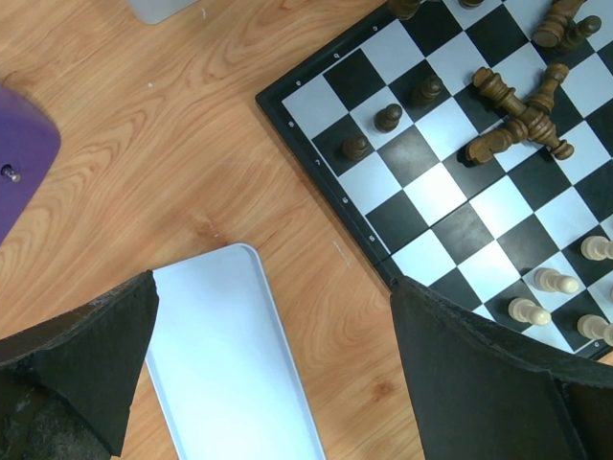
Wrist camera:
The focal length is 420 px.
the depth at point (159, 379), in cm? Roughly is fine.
29 cm
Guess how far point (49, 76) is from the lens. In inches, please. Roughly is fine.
11 in
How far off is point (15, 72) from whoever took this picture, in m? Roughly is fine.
0.29 m
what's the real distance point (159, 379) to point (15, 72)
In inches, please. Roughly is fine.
10 in
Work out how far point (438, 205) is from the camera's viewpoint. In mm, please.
288 mm
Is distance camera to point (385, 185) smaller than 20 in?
Yep
